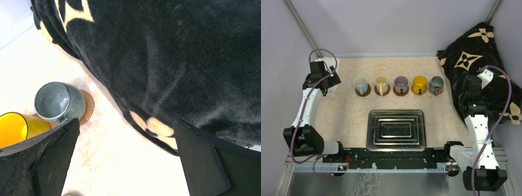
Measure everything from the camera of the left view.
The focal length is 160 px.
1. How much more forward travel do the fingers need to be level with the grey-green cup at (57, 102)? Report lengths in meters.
0.166 m.
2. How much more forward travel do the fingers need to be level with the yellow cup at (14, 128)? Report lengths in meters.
0.104 m.
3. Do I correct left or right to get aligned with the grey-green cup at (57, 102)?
Left.
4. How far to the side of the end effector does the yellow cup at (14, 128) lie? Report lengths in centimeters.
Left 26.6 cm.
